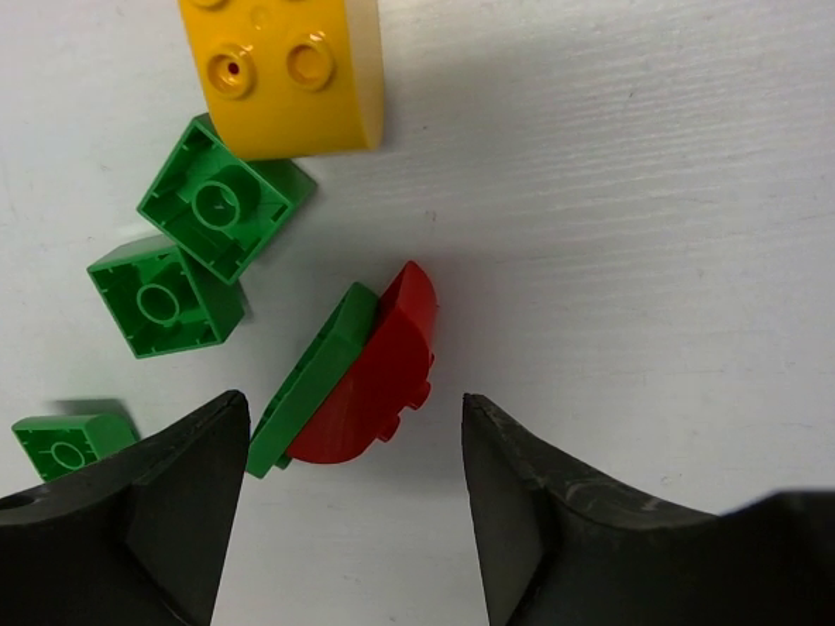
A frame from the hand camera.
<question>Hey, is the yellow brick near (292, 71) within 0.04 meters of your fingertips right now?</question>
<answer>No.</answer>
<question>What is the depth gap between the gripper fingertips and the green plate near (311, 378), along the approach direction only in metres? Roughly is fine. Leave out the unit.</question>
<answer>0.01</answer>
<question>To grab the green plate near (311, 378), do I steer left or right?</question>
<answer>left</answer>
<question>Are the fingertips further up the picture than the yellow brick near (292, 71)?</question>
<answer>No.</answer>
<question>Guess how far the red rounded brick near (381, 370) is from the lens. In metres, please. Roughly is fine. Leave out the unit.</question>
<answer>0.15</answer>
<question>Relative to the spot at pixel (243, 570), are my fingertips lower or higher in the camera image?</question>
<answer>Higher.</answer>
